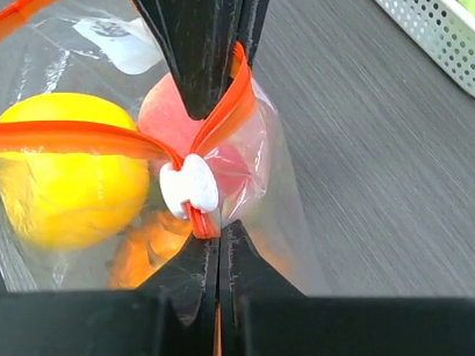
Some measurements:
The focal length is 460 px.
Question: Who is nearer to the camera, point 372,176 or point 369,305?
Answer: point 369,305

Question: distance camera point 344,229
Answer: 405 millimetres

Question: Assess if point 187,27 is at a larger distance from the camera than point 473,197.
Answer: no

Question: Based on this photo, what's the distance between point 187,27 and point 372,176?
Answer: 329 millimetres

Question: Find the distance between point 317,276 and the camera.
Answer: 379 millimetres

